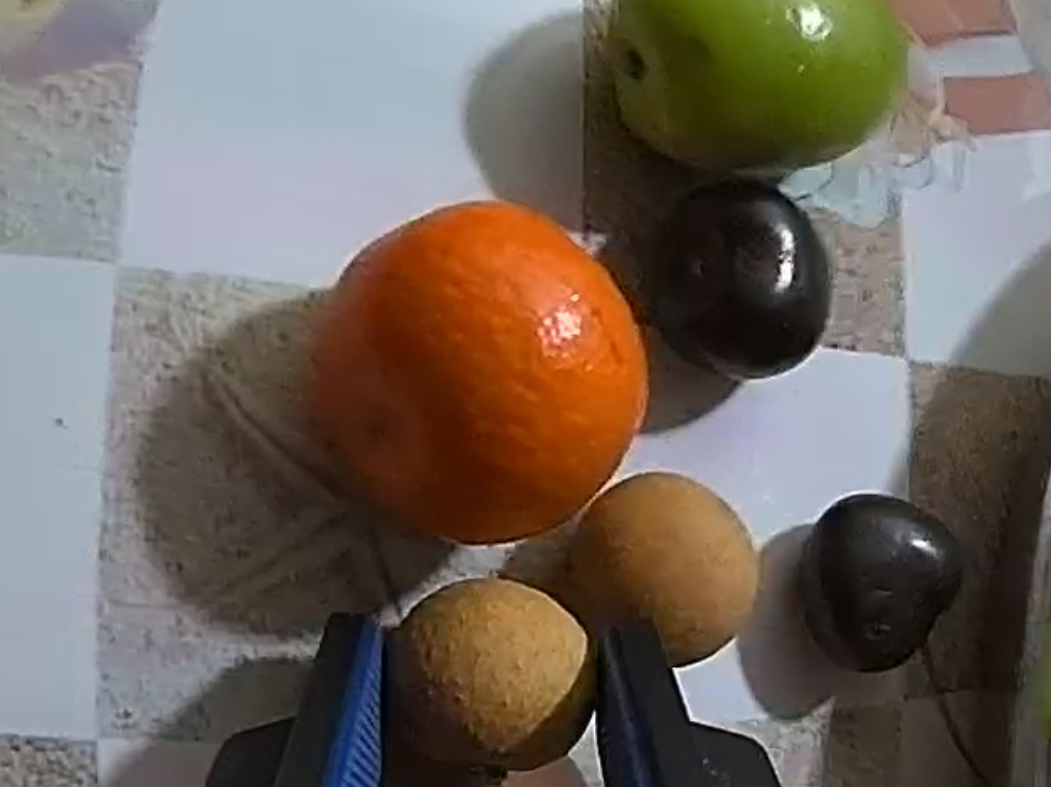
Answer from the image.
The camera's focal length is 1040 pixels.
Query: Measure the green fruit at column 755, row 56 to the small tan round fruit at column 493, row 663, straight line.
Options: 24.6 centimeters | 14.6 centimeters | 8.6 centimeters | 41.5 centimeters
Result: 8.6 centimeters
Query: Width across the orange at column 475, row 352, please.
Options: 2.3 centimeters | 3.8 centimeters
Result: 3.8 centimeters
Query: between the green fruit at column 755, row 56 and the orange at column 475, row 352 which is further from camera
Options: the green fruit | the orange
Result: the green fruit
